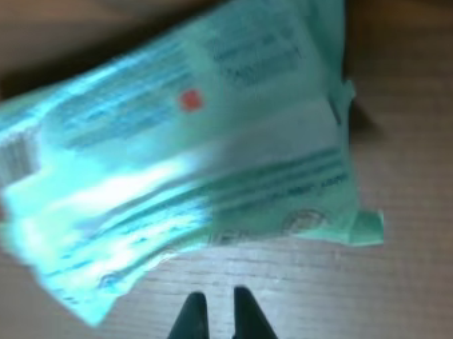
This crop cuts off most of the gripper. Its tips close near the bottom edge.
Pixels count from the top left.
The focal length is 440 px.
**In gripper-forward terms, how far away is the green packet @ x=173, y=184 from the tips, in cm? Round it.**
3 cm.

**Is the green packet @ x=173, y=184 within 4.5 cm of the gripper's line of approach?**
Yes

